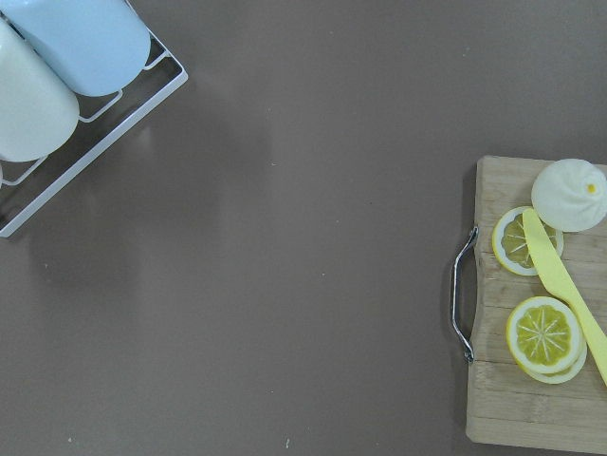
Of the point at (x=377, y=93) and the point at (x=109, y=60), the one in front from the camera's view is the point at (x=109, y=60).
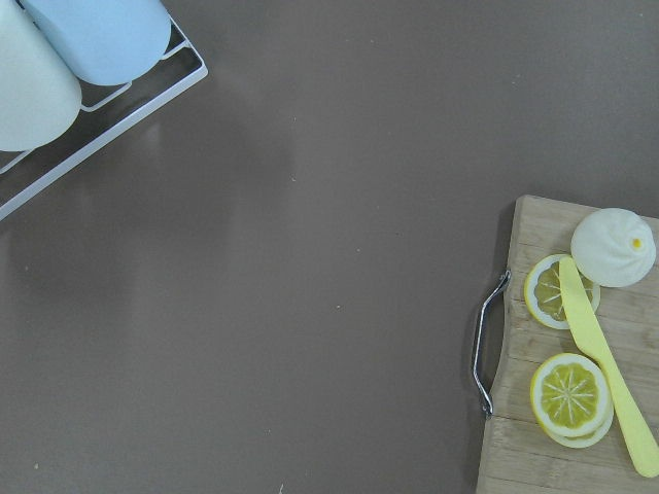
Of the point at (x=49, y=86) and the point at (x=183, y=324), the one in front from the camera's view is the point at (x=49, y=86).
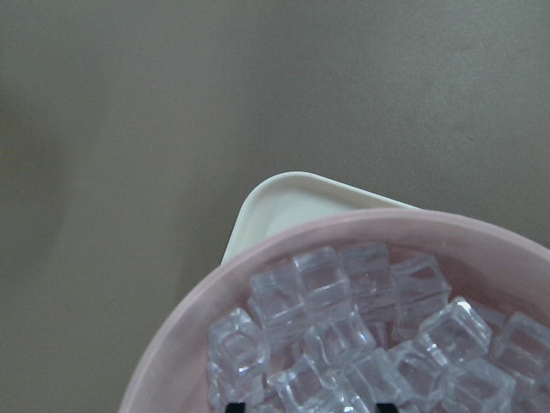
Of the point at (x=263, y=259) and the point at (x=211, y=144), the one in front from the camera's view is the point at (x=263, y=259).
